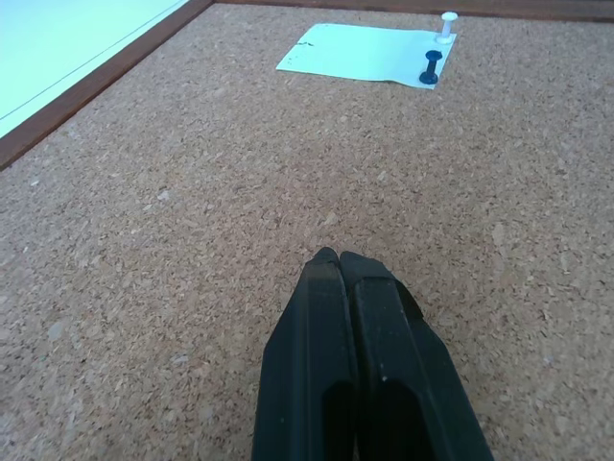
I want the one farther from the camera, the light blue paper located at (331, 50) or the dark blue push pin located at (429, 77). The light blue paper
